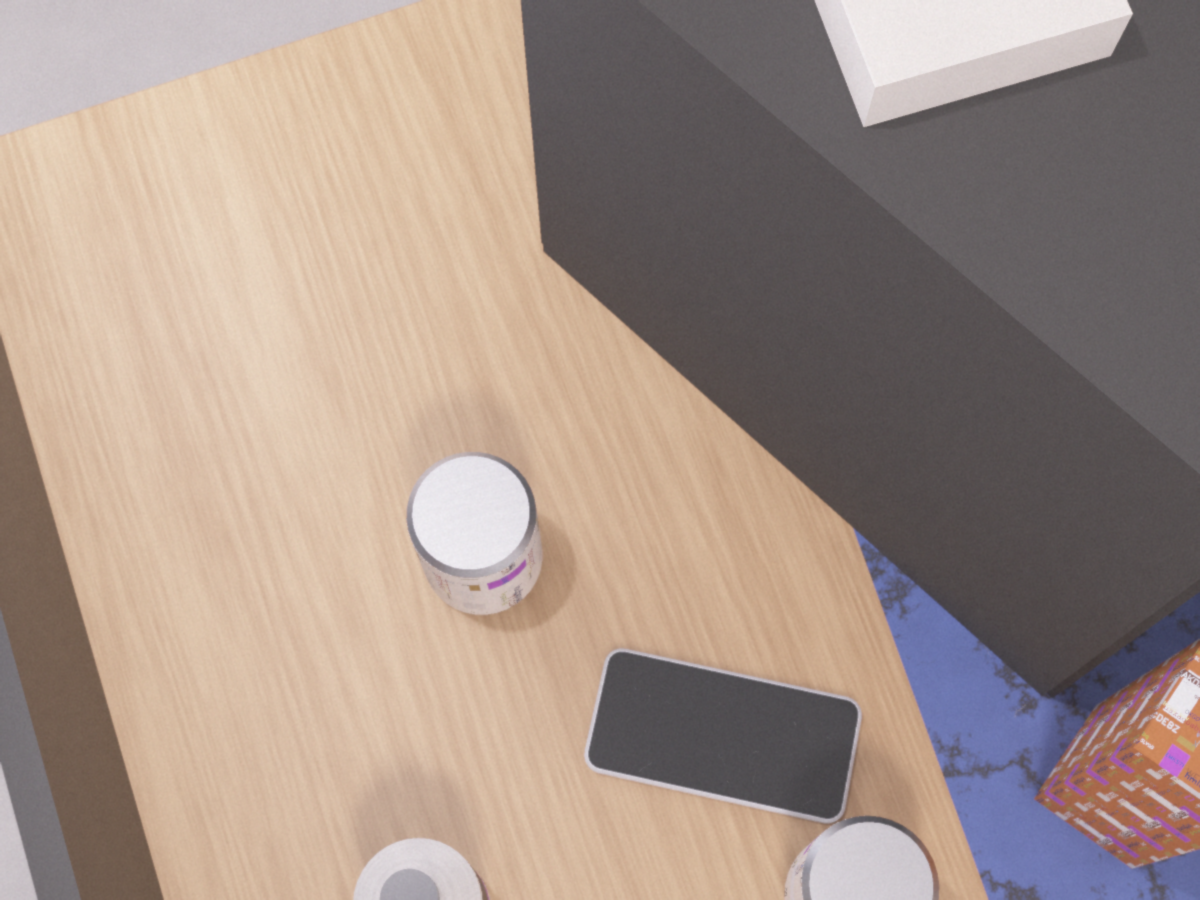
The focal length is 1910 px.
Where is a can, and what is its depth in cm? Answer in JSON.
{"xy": [476, 532], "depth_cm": 107.5}
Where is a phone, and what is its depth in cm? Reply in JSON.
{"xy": [724, 735], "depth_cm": 114.3}
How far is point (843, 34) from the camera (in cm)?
80.2
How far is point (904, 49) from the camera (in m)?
0.783
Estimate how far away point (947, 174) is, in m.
0.808
